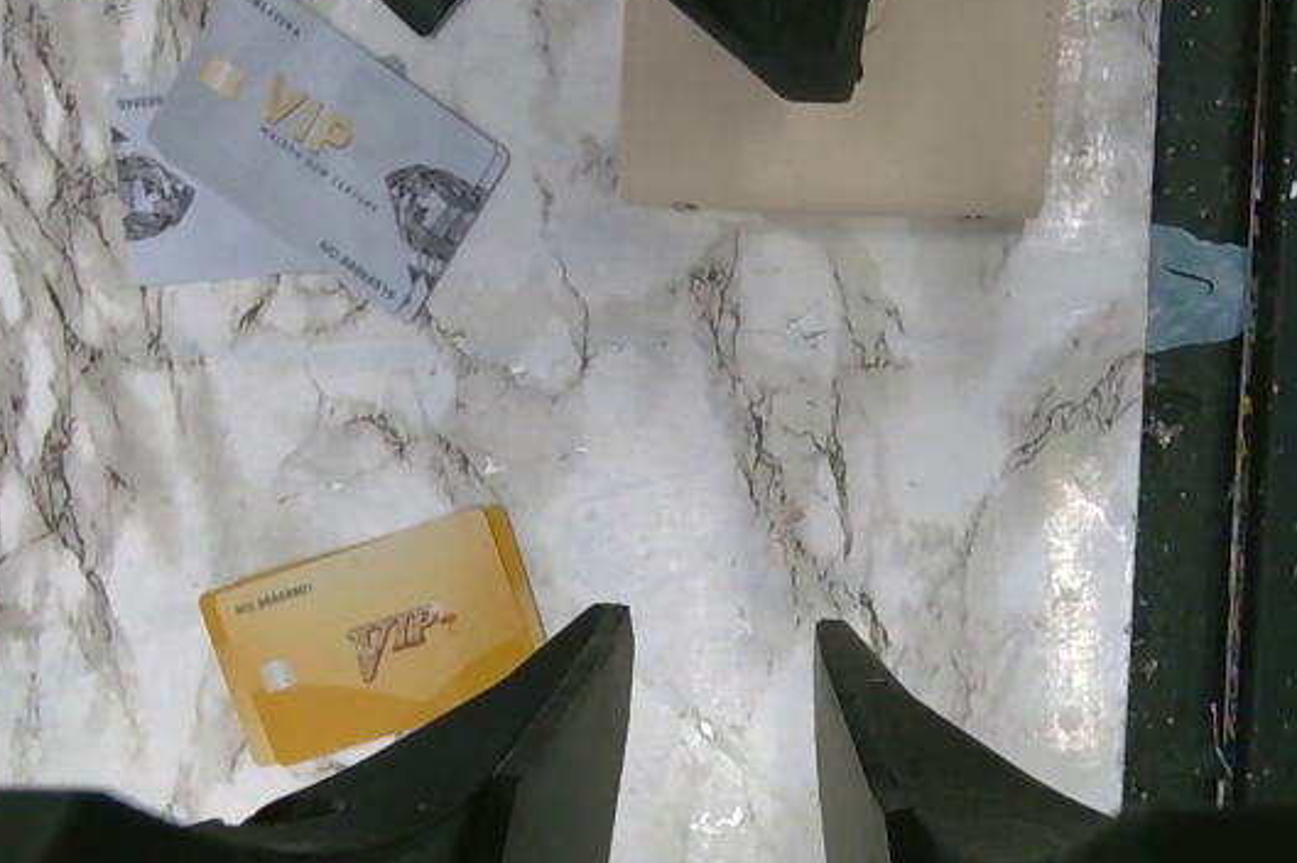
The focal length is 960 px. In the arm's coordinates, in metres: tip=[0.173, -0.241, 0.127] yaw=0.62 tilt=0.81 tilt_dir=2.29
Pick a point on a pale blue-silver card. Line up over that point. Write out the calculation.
Pale blue-silver card: at (337, 155)
Where the gripper would land: (778, 565)
Offset right in the picture ≈ -0.118 m
Offset up in the picture ≈ 0.111 m
Picture right, in the arm's axes = (cos(yaw), sin(yaw)) = (cos(0.62), sin(0.62)) = (0.814, 0.581)
Picture up, in the arm's axes = (-sin(yaw), cos(yaw)) = (-0.581, 0.814)
Move = offset right · picture right + offset up · picture up = -0.118 · (0.814, 0.581) + 0.111 · (-0.581, 0.814) = (-0.161, 0.022) m
Target = tip + move = (0.173, -0.241) + (-0.161, 0.022) = (0.012, -0.219) m
Distance to move = √((-0.161)² + 0.022²) = 0.162 m
Already lined up (within 0.02 m)? 0.162 ≥ 0.02, so no
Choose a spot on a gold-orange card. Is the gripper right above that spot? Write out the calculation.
Gold-orange card: at (351, 646)
Where the gripper would land: (778, 565)
Offset right in the picture ≈ -0.121 m
Offset up in the picture ≈ -0.024 m
Picture right, in the arm's axes = (cos(yaw), sin(yaw)) = (cos(0.62), sin(0.62)) = (0.814, 0.581)
Picture up, in the arm's axes = (-sin(yaw), cos(yaw)) = (-0.581, 0.814)
Move = offset right · picture right + offset up · picture up = -0.121 · (0.814, 0.581) + (-0.024) · (-0.581, 0.814) = (-0.085, -0.090) m
Target = tip + move = (0.173, -0.241) + (-0.085, -0.090) = (0.088, -0.331) m
Distance to move = √((-0.085)² + (-0.090)²) = 0.124 m
Lined up (within 0.02 m)? 0.124 ≥ 0.02, so no
